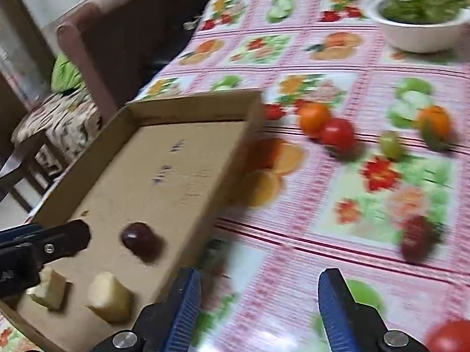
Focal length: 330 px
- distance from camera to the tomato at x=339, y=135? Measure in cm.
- 26.8 cm
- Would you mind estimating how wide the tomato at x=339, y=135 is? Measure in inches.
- 1.3 in
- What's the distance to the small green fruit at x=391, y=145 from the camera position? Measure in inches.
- 10.0 in
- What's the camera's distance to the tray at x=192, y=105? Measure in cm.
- 37.4 cm
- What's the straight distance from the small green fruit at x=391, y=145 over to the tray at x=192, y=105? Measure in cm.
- 22.8 cm
